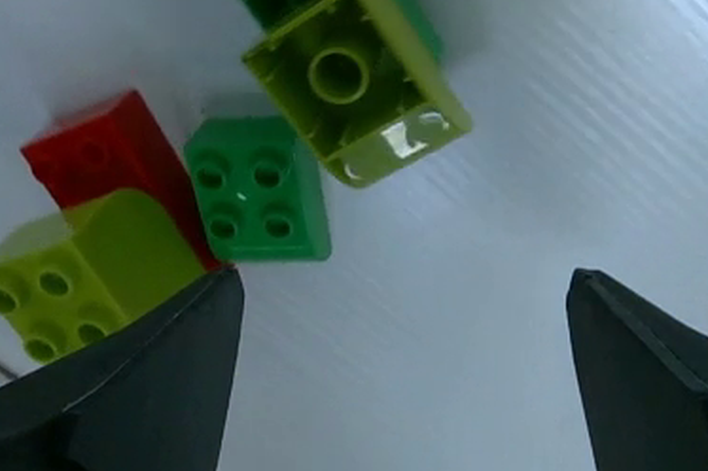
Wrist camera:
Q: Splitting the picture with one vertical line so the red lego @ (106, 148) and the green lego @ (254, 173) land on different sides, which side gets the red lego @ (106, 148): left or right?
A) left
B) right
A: A
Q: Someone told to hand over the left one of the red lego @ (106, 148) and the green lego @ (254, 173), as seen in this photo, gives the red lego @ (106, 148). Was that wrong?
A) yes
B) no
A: B
